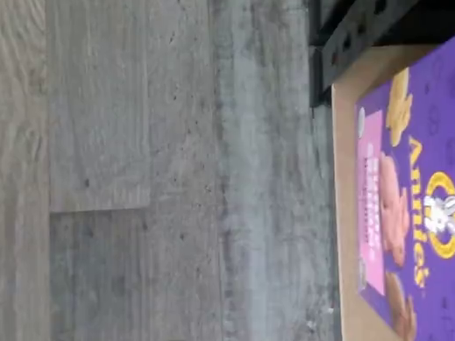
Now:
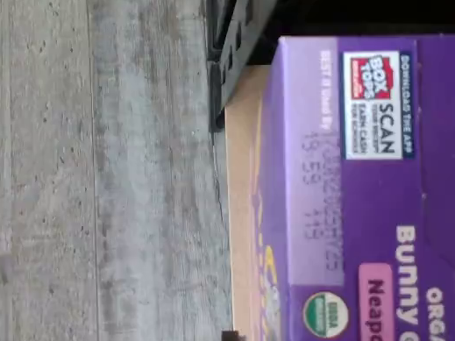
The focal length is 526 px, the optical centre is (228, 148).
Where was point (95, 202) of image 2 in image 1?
[216, 165]
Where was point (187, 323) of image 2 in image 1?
[292, 267]
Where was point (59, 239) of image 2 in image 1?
[187, 196]
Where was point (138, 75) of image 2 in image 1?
[250, 59]
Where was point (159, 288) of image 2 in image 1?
[268, 238]
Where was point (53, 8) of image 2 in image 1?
[180, 4]
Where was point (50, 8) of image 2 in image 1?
[178, 4]
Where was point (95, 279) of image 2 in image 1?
[216, 228]
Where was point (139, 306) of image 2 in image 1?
[252, 252]
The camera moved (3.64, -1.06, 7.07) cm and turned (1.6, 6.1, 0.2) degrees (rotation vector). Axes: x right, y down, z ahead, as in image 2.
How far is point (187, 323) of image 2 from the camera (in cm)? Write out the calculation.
Match in image 1: (292, 267)
Lens distortion: small
Corrected for the turn = (292, 267) rotated by (-1.6, -6.1, -0.2) degrees = (236, 281)
Shift in x = 236 − 187 = 49 px
Pixels from centre = 236 − 228 = 8 px
Depth = (focal length × move right − pixels from centre × move ahead) / shift = (526 × 3.64 − 8 × 7.07) / 49 = (1914.64 − 56.56) / 49 = 1858.08 / 49 = 37.9 cm
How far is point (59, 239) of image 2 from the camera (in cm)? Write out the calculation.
Match in image 1: (187, 196)
Lens distortion: small
Corrected for the turn = (187, 196) rotated by (-1.6, -6.1, -0.2) degrees = (130, 212)
Shift in x = 130 − 59 = 71 px
Pixels from centre = 130 − 228 = -98 px
Depth = (focal length × move right − pixels from centre × move ahead) / shift = (526 × 3.64 − (-98) × 7.07) / 71 = (1914.64 − (-692.86)) / 71 = 2607.5 / 71 = 36.7 cm
